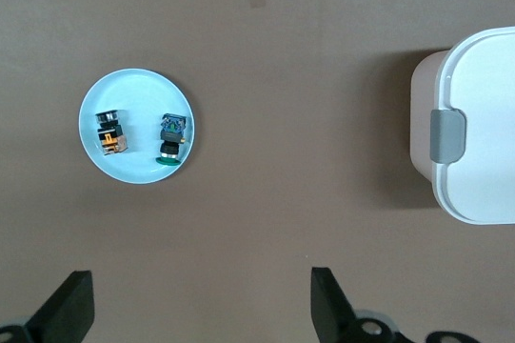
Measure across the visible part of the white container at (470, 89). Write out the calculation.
Physical span ≈ 22.4 cm
Opposite edges: (469, 37), (469, 222)
Span in pixels = 222 - 37 = 185 px
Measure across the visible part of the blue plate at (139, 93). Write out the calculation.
Physical span ≈ 18.4 cm
Opposite edges: (136, 69), (136, 183)
Span in pixels = 183 - 69 = 114 px
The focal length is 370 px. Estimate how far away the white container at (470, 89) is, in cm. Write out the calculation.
Distance from the camera = focal length × physical span / span in pixels = 370 × 22.4 / 185 = 44.8 cm
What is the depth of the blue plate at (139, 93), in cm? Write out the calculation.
Distance from the camera = focal length × physical span / span in pixels = 370 × 18.4 / 114 = 59.7 cm
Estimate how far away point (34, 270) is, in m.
0.660
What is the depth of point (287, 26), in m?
0.560
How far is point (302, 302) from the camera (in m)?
0.652
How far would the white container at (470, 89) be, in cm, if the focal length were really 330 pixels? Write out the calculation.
Distance from the camera = focal length × physical span / span in pixels = 330 × 22.4 / 185 = 40.0 cm
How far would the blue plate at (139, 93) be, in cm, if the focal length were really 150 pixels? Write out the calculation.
Distance from the camera = focal length × physical span / span in pixels = 150 × 18.4 / 114 = 24.2 cm
